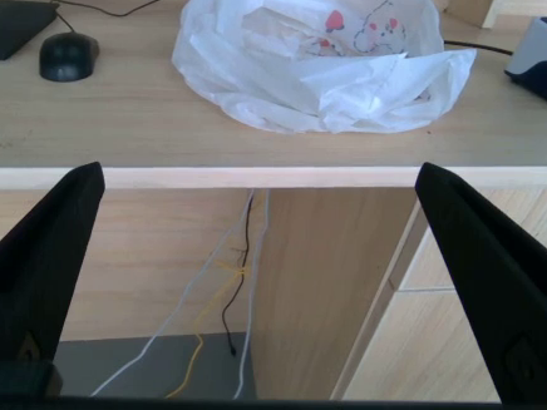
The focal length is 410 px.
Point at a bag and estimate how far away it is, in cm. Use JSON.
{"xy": [349, 72], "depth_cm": 24.1}
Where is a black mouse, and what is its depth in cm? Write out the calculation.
Pixel: (70, 50)
Edges: (39, 57), (97, 57)
Size in pixels = 97 − 39 = 58 px
True size ≈ 5.4 cm
Depth = focal length × true size / size in pixels = 410 × 5.4 / 58 = 38.2 cm
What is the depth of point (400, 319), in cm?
43.4
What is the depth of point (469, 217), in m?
0.104
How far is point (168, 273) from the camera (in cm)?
103.7
